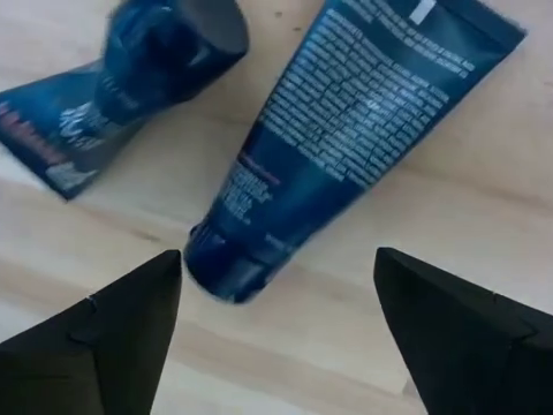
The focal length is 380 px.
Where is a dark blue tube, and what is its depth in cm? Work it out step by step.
Pixel: (394, 57)
Edge pixels: (282, 77), (381, 177)
Span in pixels = √((381 - 282)² + (177 - 77)²) = 141 px
True span ≈ 3.7 cm
Depth = focal length × true span / span in pixels = 380 × 3.7 / 141 = 10.0 cm
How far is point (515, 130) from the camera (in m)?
0.10
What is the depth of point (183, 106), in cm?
12.3
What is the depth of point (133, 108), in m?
0.10
